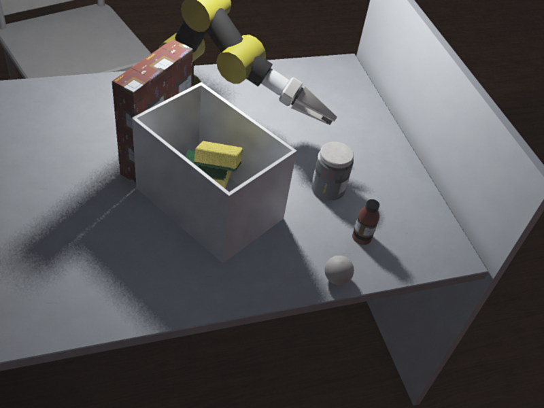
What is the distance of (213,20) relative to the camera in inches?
59.87

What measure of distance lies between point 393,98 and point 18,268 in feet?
3.642

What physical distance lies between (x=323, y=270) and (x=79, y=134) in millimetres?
719

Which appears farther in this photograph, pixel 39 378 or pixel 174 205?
pixel 39 378

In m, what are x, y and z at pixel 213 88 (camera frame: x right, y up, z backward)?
(-0.166, 0.332, -1.818)

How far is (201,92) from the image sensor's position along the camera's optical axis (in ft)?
4.857

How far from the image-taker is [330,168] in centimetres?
149.0

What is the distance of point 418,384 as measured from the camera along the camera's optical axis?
6.335 ft

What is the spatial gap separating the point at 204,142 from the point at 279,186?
19.3cm

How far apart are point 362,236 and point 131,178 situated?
1.866 feet

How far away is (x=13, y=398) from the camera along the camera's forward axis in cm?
185.9

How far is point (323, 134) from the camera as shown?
173.4cm

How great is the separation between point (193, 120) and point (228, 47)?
0.193 metres

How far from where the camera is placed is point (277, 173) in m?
1.349

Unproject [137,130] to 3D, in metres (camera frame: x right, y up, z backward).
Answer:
(-0.292, 0.160, -1.376)

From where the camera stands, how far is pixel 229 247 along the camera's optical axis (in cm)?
138.4

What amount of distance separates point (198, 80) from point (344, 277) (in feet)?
2.446

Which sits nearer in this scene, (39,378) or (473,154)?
(473,154)

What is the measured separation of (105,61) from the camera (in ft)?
7.324

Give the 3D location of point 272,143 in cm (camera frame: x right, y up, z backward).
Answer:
(0.1, 13.3, -138.8)
